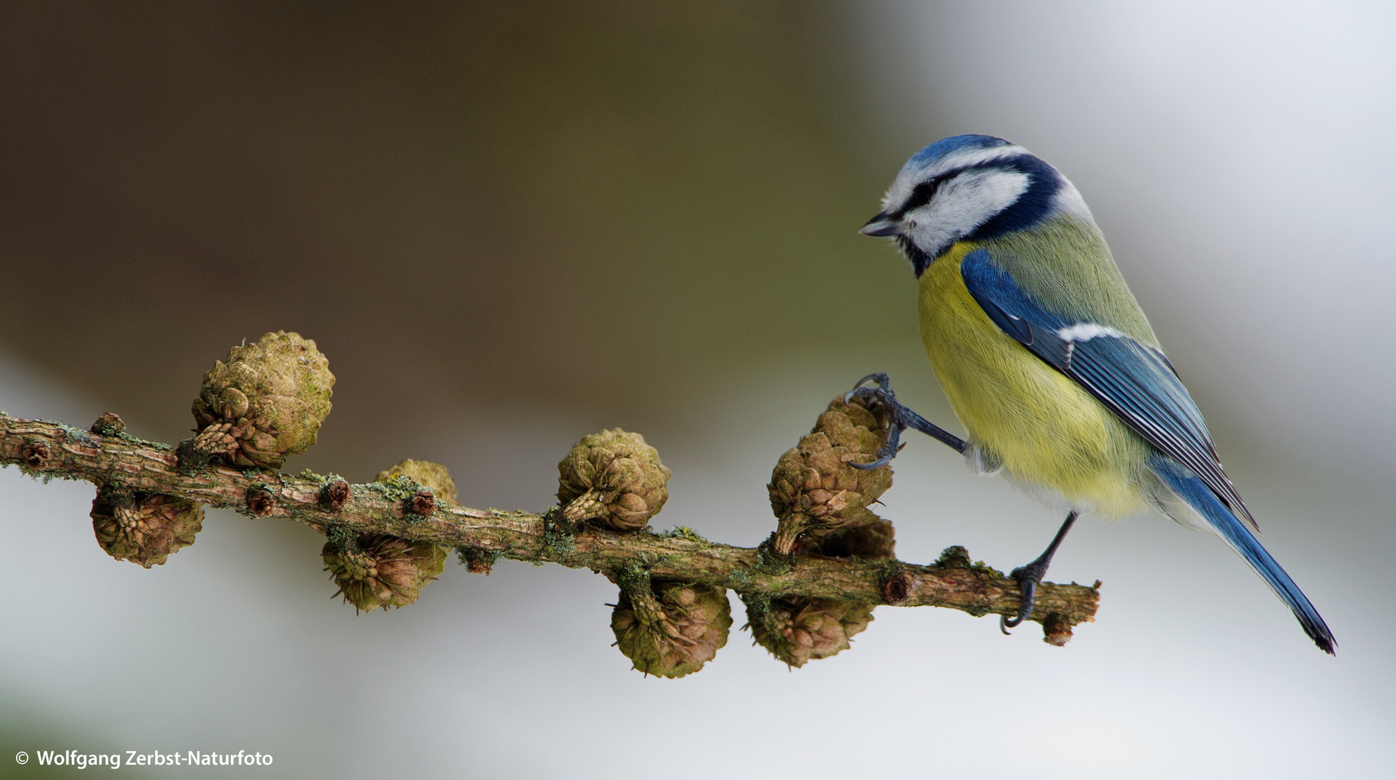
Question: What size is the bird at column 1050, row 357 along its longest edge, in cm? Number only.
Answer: 11.0

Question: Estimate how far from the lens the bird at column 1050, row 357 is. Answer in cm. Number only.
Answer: 18.5

